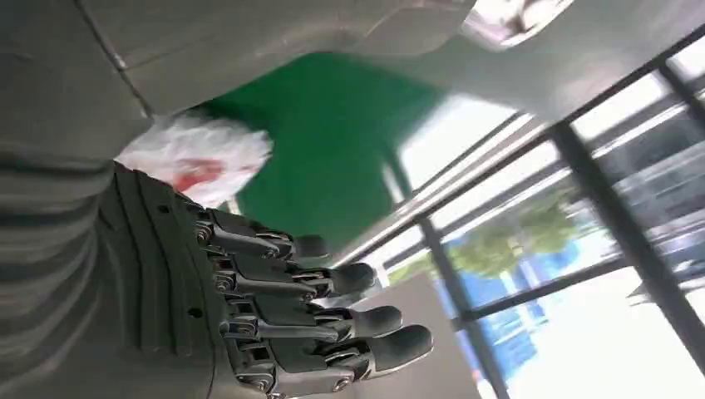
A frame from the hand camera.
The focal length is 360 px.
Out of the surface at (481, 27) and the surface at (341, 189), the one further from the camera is the surface at (341, 189).
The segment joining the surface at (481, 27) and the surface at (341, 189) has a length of 418 mm.
